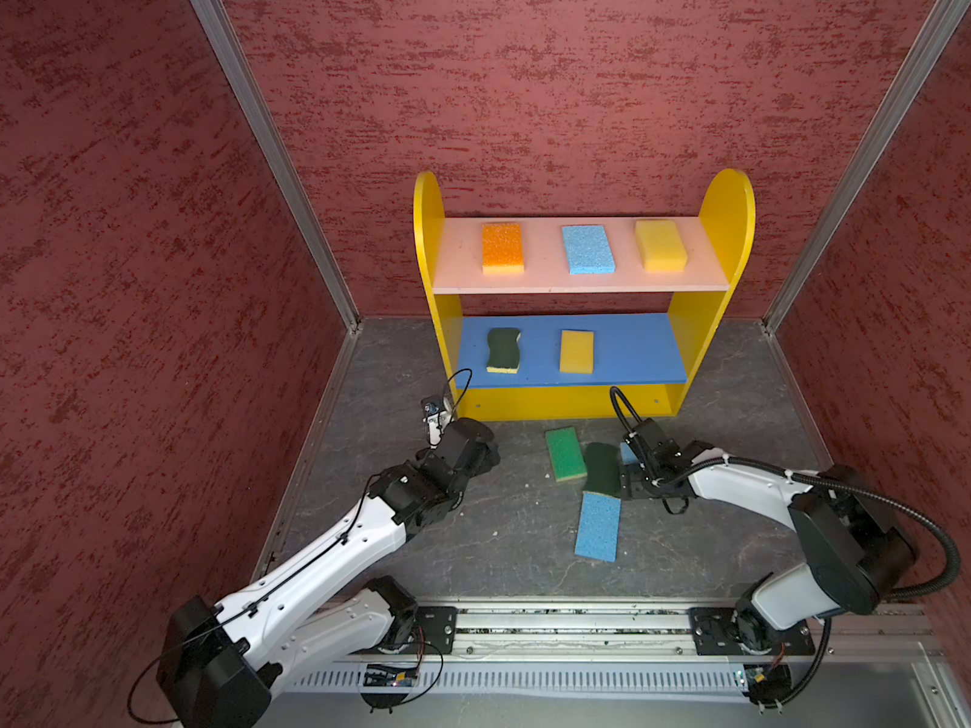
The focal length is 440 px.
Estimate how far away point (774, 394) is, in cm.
108.4
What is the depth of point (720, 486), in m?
0.606
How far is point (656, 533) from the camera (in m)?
0.871
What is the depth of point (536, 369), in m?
0.935
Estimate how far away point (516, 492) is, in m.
0.925
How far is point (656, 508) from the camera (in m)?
0.901
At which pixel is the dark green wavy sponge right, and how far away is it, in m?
(601, 459), 0.958 m
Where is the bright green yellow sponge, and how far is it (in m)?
(568, 460), 0.950 m
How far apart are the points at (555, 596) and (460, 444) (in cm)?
41.1
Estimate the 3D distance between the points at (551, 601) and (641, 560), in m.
0.187
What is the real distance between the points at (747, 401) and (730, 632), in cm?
52.1
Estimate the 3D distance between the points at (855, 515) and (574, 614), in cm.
50.0
